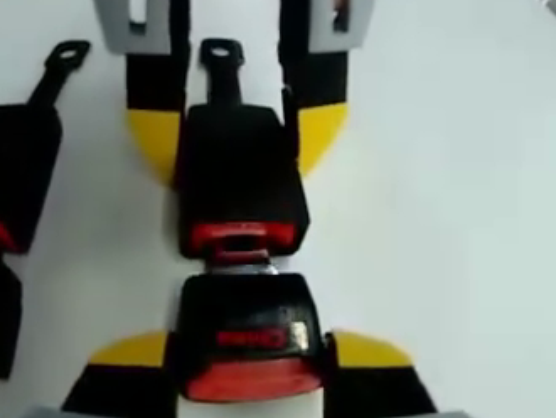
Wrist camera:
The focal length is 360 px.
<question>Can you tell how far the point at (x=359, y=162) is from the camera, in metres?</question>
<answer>0.196 metres or so.</answer>
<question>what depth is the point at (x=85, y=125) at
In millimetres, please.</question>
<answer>That's 169 millimetres.</answer>
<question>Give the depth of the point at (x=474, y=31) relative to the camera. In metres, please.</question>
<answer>Roughly 0.358 metres from the viewpoint.</answer>
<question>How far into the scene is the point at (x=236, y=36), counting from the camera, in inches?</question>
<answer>The camera is 9.3 inches from the point at (x=236, y=36).</answer>
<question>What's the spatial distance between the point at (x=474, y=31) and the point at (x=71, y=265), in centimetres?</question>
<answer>That's roughly 47.4 centimetres.</answer>
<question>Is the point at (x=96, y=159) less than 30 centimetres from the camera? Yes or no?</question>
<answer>yes</answer>
